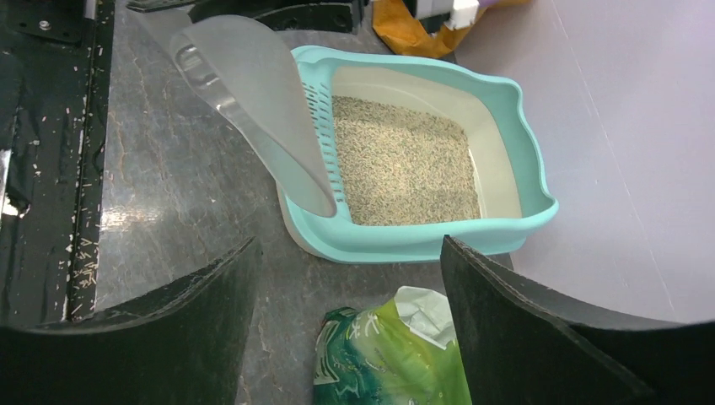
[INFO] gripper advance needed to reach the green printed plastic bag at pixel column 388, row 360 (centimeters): 2.2
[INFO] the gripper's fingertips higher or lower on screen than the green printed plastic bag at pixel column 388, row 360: higher
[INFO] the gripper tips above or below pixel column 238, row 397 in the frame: above
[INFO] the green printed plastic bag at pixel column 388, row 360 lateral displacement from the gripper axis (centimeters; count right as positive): 3.3
